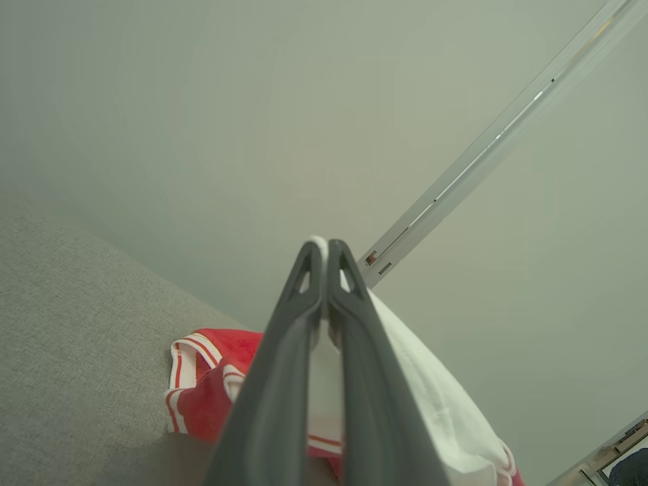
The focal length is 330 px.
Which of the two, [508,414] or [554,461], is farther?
[554,461]

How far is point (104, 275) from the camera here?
12.11 inches

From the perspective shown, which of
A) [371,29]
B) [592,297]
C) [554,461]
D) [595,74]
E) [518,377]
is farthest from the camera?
[554,461]

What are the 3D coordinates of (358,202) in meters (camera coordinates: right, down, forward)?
(0.070, -0.083, 0.671)

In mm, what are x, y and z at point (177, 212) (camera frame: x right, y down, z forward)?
(-287, -59, 635)

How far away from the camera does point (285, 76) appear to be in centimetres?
56.3

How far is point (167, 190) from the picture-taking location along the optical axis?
0.616 metres

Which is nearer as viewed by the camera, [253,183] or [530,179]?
[253,183]

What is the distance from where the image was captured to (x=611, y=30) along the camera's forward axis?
1.922 feet

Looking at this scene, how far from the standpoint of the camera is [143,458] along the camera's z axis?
21.2 centimetres

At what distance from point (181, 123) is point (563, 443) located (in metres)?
1.386

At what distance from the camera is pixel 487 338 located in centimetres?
84.3

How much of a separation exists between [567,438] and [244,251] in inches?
44.97

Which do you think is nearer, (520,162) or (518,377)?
(520,162)

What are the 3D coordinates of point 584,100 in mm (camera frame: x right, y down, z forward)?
(514, -281, 639)

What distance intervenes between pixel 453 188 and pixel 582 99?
0.981ft

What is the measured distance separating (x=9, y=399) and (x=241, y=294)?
0.541 m

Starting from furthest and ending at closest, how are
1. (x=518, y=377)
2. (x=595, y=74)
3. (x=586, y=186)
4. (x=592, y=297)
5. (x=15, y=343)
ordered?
1. (x=518, y=377)
2. (x=592, y=297)
3. (x=586, y=186)
4. (x=595, y=74)
5. (x=15, y=343)

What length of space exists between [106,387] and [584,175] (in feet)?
2.906

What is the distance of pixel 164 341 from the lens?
11.81 inches

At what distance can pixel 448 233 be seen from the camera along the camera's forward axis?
2.364 feet

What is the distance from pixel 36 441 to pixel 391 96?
0.636m

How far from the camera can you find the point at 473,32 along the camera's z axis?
1.864 feet
